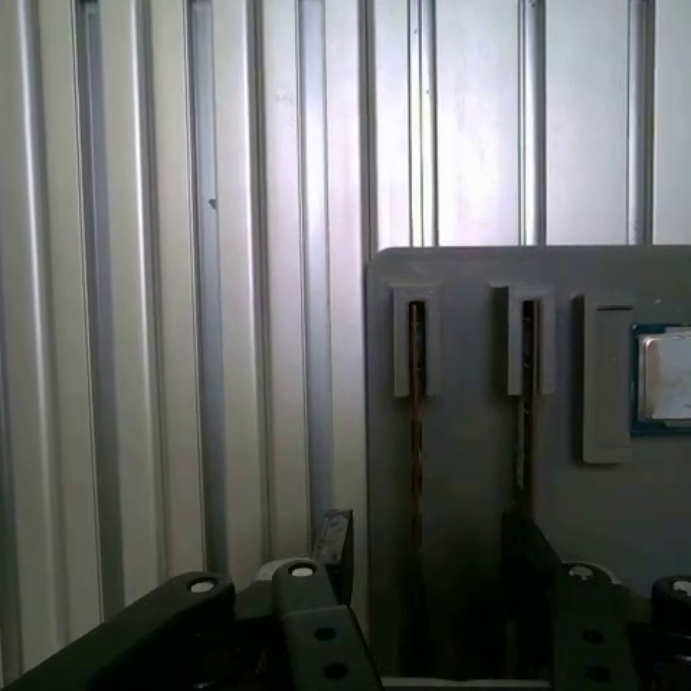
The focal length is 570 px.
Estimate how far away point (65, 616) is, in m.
0.215
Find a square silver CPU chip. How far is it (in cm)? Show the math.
Pixel: (685, 363)
Endpoints: (685, 326), (685, 429)
Span in the image = 429 - 326 = 103 px
Physical span: about 3.5 cm
Depth = focal length * physical span / span in the image = 570 * 3.5 / 103 = 19.4 cm
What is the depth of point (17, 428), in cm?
21.1
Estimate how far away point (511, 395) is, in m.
0.201
